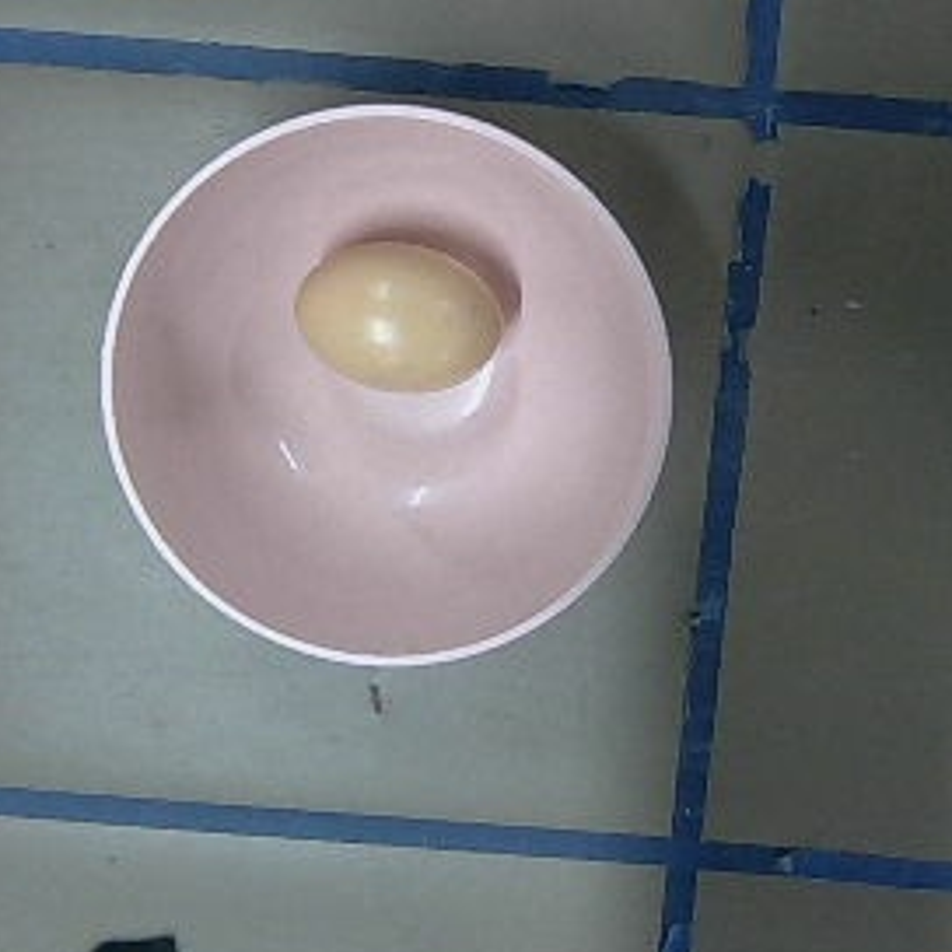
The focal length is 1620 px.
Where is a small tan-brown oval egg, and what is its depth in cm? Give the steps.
Pixel: (397, 316)
Edge pixels: (299, 316), (502, 316)
Size in the image = 502 - 299 = 203 px
Physical size ≈ 5.6 cm
Depth = focal length · physical size / size in the image = 1620 · 5.6 / 203 = 44.7 cm
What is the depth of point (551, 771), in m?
0.512
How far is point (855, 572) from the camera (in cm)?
49.9
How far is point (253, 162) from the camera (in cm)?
41.7
